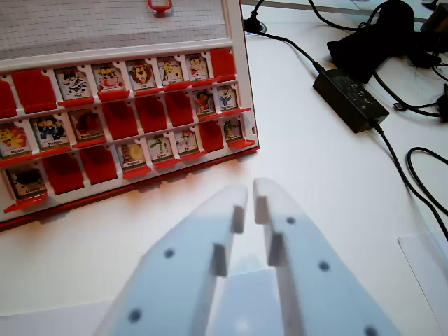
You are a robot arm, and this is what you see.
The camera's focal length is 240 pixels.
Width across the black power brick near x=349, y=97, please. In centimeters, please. 6.2 cm or so.
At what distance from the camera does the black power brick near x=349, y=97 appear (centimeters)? Somewhere near 38.7 cm.
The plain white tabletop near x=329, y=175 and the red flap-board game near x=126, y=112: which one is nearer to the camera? The red flap-board game is the nearer one.
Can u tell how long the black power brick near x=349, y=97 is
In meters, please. About 0.124 m.
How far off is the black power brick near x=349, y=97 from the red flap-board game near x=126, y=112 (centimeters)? The distance is about 33.3 cm.
